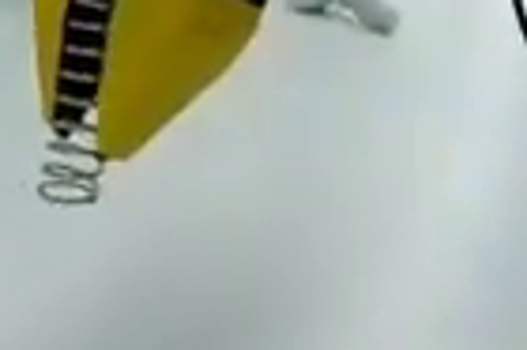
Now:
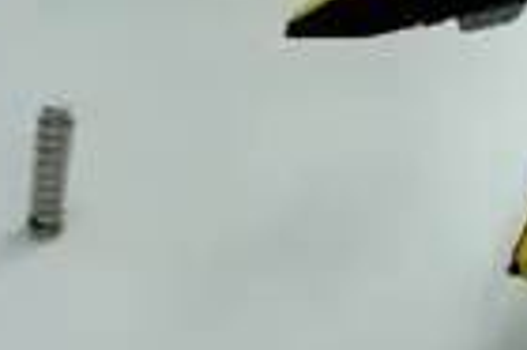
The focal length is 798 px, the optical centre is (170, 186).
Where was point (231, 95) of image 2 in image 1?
[140, 174]
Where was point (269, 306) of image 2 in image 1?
out of view
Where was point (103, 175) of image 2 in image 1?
out of view
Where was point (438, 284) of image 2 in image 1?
out of view
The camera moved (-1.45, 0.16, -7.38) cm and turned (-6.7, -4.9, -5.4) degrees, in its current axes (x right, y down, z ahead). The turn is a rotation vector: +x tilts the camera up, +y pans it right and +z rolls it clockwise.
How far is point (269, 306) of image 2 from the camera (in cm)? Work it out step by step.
Same point in image 1: out of view, so can't triangulate
Estimated depth ≈ 31.9 cm
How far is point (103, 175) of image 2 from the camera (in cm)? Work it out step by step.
Same point in image 1: out of view, so can't triangulate
Estimated depth ≈ 38.1 cm
